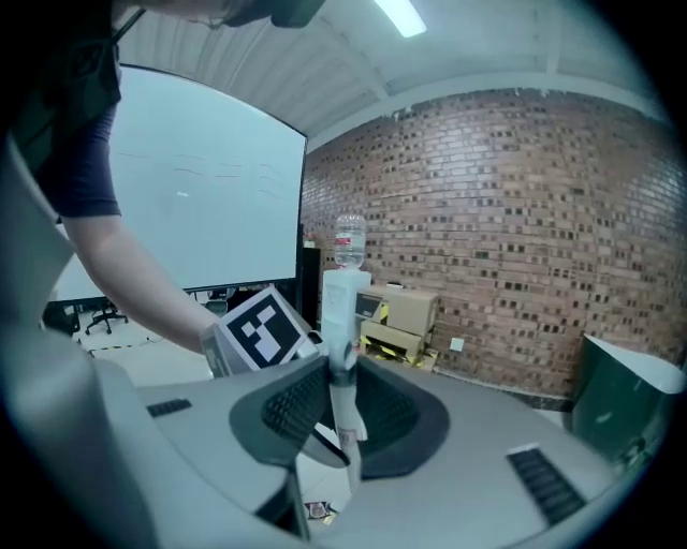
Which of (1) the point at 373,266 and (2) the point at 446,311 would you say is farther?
(1) the point at 373,266

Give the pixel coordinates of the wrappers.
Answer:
[318, 513]

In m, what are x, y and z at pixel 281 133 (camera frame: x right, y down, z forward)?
(-0.330, -0.751, 0.690)

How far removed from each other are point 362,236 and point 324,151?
1443 millimetres

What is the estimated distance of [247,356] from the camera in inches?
3.92

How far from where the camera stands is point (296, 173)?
82.0 cm

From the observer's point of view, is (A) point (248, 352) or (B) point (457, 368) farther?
(B) point (457, 368)

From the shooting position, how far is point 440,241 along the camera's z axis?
1.06 meters

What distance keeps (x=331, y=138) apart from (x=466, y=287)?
2.23 meters

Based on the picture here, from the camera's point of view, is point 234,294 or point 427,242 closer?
point 427,242

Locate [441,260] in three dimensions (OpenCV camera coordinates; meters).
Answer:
(0.721, -0.081, 1.066)

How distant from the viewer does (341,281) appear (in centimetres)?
119.5

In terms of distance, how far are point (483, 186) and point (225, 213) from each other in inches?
59.46

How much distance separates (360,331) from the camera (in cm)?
130.2

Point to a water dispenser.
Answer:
(341, 290)

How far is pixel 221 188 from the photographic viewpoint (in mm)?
523

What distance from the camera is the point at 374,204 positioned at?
141.2 cm

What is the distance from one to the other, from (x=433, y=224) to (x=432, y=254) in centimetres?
22.6

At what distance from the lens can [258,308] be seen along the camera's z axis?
12.5 cm
